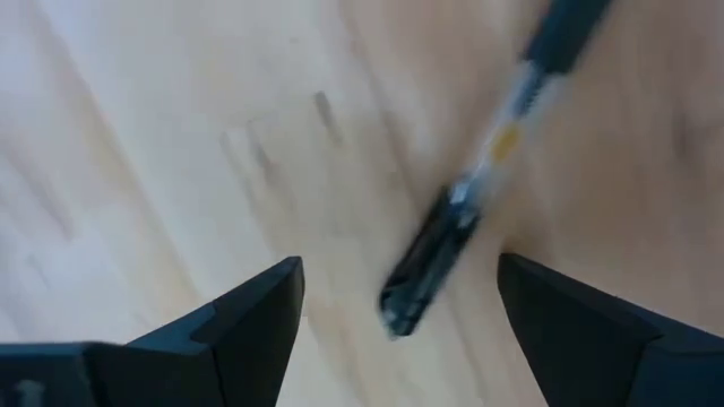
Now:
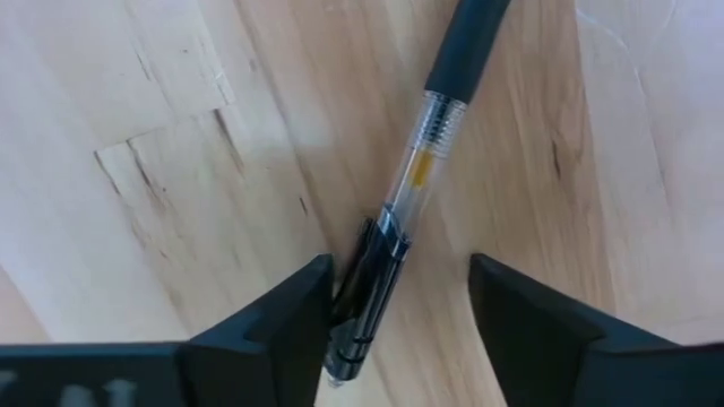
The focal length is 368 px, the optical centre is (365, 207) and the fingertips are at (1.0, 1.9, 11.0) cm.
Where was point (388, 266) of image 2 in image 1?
[453, 237]
